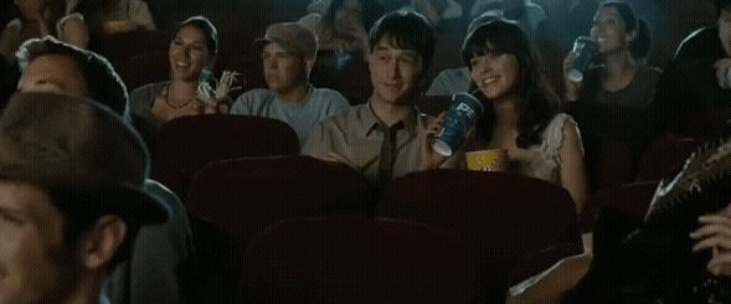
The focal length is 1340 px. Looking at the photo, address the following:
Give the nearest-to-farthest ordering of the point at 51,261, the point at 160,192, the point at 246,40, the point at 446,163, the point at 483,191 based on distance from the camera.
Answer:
the point at 51,261, the point at 160,192, the point at 483,191, the point at 446,163, the point at 246,40

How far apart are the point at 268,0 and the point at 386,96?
364 cm

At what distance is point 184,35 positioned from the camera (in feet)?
13.9

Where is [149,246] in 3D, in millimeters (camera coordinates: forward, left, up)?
(2159, 348, -152)

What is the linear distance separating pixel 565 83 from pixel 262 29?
97.6 inches

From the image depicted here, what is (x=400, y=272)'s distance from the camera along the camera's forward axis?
2194 millimetres

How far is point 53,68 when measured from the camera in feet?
7.44

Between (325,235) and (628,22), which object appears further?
(628,22)

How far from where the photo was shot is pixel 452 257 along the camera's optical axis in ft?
7.10

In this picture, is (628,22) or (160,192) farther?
(628,22)

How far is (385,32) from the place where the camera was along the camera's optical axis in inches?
134

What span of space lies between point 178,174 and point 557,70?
2057mm

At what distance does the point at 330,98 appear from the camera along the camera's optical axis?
13.2ft

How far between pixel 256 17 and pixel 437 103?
315 centimetres

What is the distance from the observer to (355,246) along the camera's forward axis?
222 centimetres

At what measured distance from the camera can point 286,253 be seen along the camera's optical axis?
2.26 m

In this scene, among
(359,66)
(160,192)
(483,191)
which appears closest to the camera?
(160,192)

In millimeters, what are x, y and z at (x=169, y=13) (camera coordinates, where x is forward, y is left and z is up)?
(6994, 1024, 726)

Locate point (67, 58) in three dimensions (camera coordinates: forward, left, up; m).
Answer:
(2.25, 0.50, 0.16)

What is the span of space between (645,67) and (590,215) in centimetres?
192

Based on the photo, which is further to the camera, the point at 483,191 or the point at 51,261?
the point at 483,191

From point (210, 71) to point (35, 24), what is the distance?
1.53 meters

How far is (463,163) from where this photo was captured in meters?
3.24
